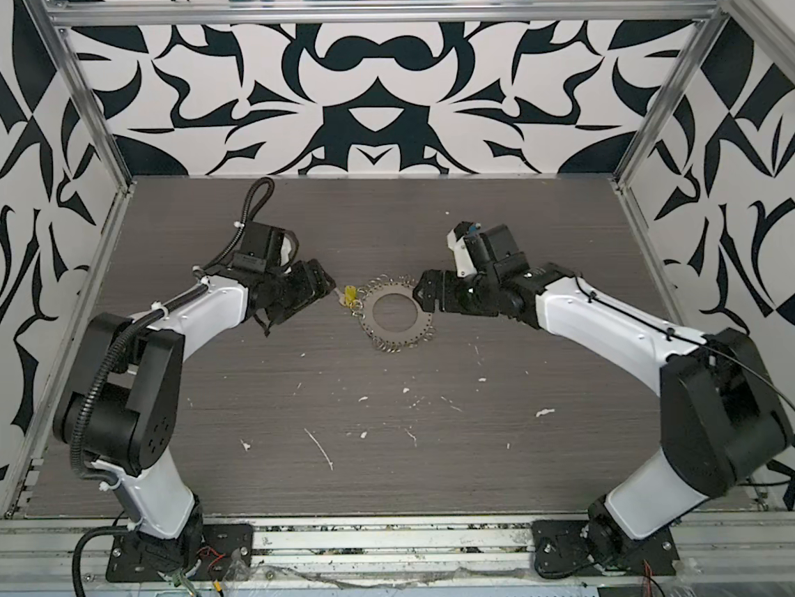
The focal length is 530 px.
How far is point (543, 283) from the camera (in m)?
0.648
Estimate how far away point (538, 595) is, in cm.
72.5
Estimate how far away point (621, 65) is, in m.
1.058
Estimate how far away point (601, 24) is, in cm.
98.9
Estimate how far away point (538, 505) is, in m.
0.800
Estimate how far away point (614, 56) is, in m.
1.041
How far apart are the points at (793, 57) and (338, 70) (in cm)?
73.3
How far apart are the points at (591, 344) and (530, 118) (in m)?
0.696
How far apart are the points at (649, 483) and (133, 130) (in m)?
1.123
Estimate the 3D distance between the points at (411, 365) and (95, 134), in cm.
82.1
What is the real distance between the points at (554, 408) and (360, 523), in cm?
36.9
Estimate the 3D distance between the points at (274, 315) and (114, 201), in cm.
61.6
